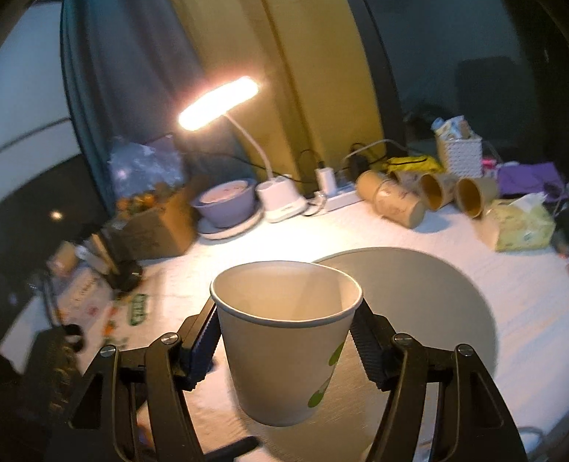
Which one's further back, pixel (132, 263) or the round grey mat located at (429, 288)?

That would be pixel (132, 263).

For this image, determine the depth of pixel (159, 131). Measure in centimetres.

Around 55.2 centimetres.

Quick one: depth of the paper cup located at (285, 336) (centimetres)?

Depth: 7.2 centimetres.

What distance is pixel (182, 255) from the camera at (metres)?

It's roughly 0.504 metres from the lens.

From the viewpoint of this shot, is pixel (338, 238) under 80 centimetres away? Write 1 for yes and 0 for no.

1

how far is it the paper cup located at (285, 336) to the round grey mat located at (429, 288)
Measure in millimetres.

Just about 247 millimetres.

